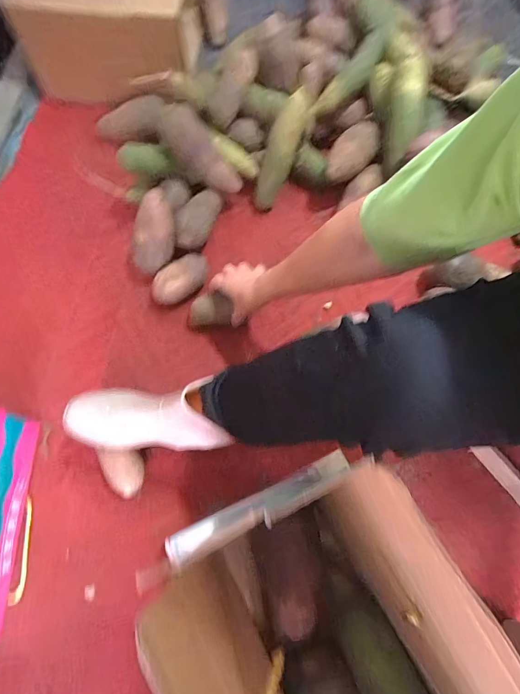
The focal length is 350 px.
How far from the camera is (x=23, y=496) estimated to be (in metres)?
0.541

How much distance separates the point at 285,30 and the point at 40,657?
1234mm

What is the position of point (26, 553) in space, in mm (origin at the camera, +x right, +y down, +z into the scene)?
(-389, 346, 523)

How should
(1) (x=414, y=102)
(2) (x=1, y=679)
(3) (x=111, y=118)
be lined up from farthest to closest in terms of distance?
(3) (x=111, y=118) → (1) (x=414, y=102) → (2) (x=1, y=679)

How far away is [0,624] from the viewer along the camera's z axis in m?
0.463

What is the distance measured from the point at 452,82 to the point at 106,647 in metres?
1.154

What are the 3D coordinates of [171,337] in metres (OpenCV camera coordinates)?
(-0.179, -0.012, 0.687)

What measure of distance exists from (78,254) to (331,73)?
2.074ft

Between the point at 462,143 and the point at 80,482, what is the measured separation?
655mm

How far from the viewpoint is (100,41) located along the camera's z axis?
0.829 meters

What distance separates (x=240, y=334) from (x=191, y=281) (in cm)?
14.1

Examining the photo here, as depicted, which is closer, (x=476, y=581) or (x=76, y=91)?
(x=476, y=581)

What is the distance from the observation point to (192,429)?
445 millimetres

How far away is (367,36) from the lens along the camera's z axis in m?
0.755

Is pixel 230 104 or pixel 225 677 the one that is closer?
pixel 225 677

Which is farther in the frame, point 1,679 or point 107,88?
point 107,88

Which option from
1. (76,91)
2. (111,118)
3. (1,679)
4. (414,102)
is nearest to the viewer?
(1,679)

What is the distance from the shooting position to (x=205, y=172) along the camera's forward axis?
0.726 metres

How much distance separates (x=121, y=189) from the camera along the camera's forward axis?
2.308 ft

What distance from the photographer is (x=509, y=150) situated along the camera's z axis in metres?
0.222

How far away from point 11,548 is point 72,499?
114 mm

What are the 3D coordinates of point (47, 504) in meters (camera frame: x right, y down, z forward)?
(-0.369, 0.275, 0.553)

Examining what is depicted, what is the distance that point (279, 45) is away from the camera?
0.787m
